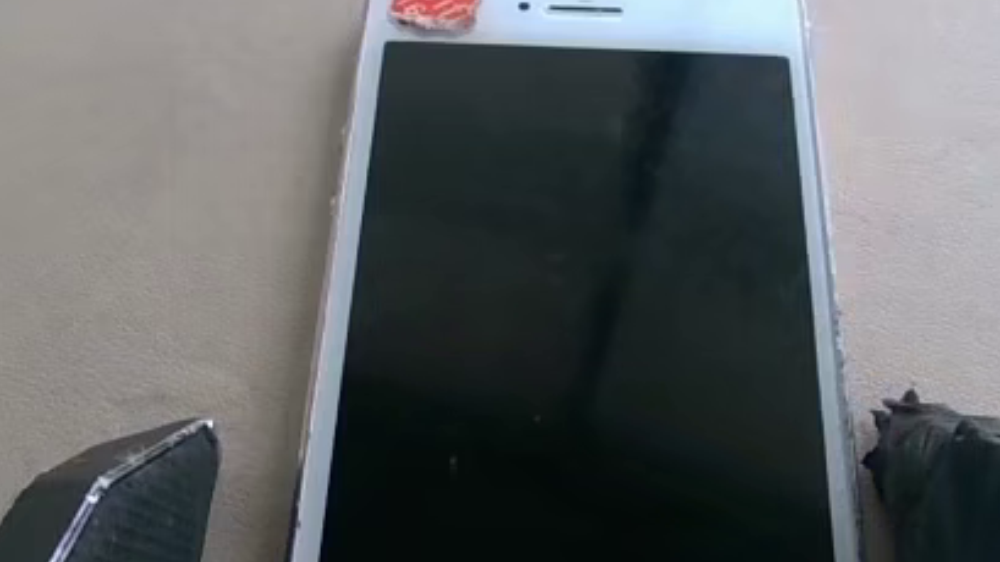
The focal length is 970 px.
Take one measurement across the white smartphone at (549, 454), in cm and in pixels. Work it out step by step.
Physical size ≈ 5.5 cm
Edge pixels: (304, 454), (852, 454)
Apparent size = 852 - 304 = 548 px
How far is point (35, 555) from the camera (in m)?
0.066
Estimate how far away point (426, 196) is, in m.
0.112
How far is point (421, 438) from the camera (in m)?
0.098
